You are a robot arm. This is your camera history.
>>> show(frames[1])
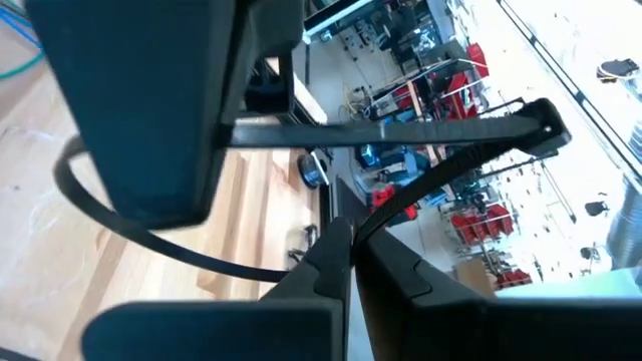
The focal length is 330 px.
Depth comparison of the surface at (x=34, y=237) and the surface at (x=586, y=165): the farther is the surface at (x=586, y=165).
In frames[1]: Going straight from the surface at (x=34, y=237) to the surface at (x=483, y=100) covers 4.24 meters.
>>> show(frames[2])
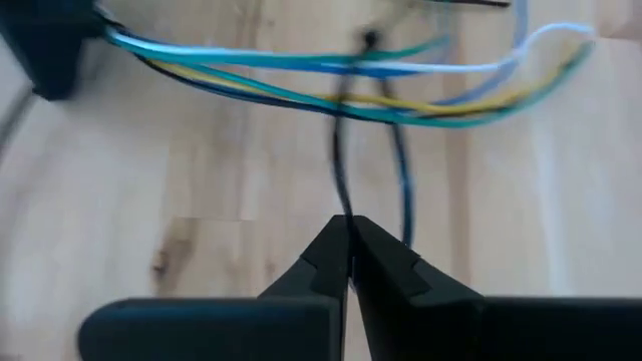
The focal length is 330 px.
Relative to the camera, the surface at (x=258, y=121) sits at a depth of 0.16 meters.
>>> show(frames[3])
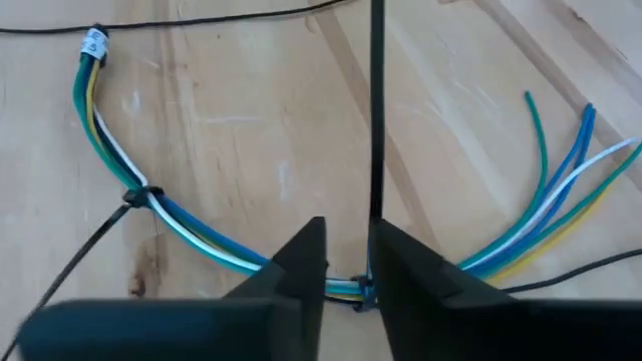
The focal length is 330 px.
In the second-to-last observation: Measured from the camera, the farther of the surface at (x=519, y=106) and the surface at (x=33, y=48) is the surface at (x=519, y=106).
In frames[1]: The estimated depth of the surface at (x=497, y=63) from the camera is 3.94 meters.
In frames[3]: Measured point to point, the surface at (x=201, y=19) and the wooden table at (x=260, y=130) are 0.10 meters apart.
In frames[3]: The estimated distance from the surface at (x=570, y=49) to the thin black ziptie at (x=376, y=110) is 0.14 meters.
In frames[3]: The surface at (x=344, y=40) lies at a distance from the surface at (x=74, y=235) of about 0.18 meters.
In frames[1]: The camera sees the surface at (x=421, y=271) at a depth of 0.07 meters.
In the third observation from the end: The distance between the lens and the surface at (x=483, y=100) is 3.77 meters.
